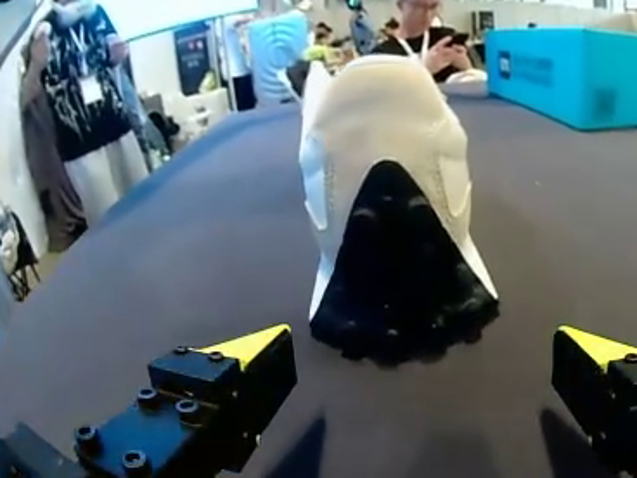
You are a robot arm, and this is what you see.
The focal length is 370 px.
quick q: the spot at pixel x=156, y=52 under 3 m from the cam?
(1) Yes
(2) No

2

quick q: the spot at pixel x=618, y=232 under 0.07 m from the cam?
(1) No
(2) Yes

1

quick q: the spot at pixel x=334, y=161 under 0.3 m from the cam?
(1) Yes
(2) No

1

quick q: the spot at pixel x=499, y=170 under 0.5 m from the cam?
(1) Yes
(2) No

1

quick q: the spot at pixel x=184, y=9 under 1 m from the cam?
(1) Yes
(2) No

2

quick q: the spot at pixel x=618, y=368 under 0.1 m from the cam?
(1) No
(2) Yes

2

